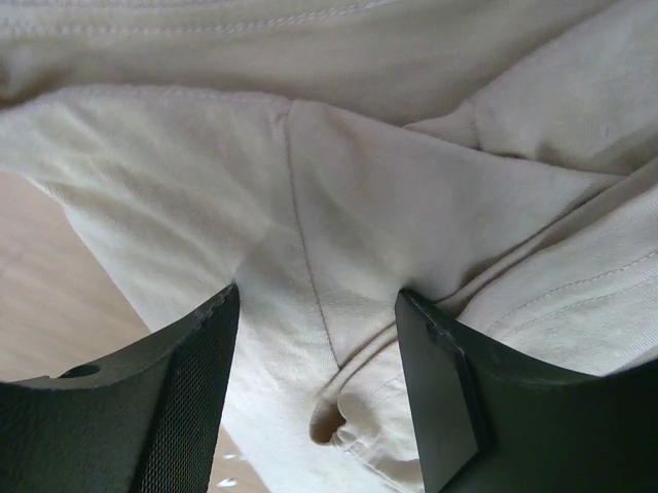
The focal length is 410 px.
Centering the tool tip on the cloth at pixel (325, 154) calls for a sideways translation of 2 millimeters to the right.
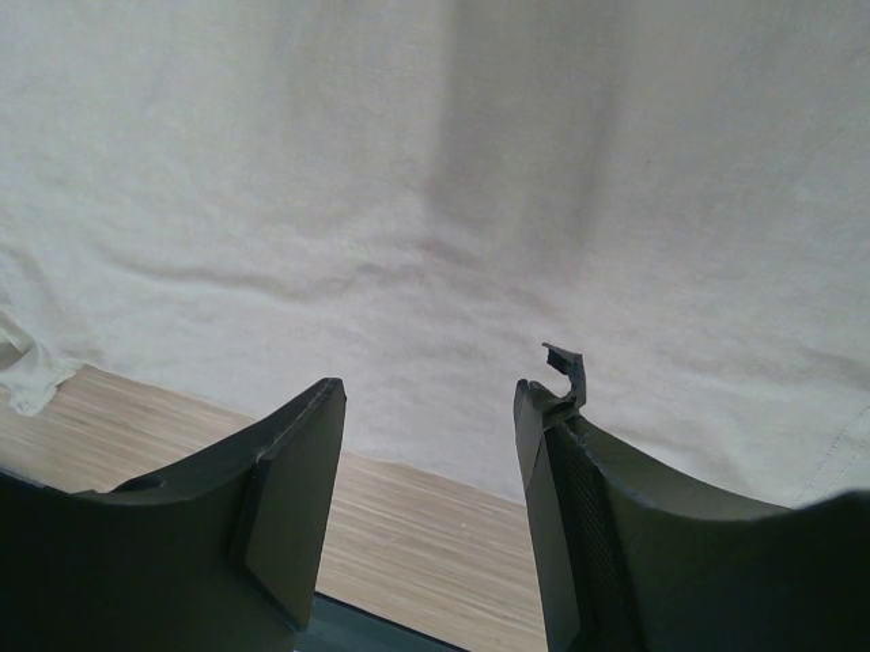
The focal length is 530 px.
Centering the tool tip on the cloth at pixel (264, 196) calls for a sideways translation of 67 millimeters to the left.
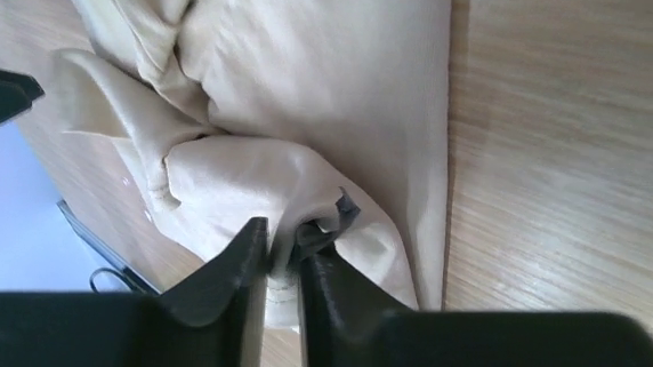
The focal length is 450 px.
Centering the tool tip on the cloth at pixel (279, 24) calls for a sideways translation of 1 millimeter to the left.
